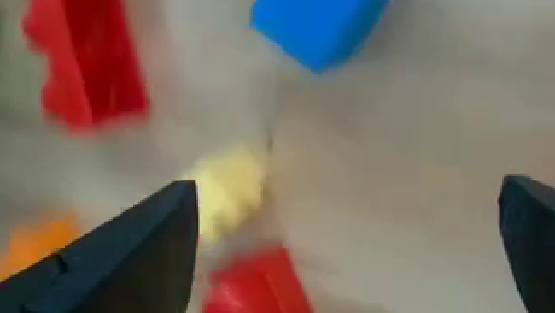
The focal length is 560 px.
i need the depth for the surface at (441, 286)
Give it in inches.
~8.5 inches
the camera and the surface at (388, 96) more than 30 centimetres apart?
no
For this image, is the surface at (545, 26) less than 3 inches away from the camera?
no
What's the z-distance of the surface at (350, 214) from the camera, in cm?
~22.6 centimetres
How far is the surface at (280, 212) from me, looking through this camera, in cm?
~24.0 centimetres
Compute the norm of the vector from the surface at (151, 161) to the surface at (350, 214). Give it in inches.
~3.9 inches
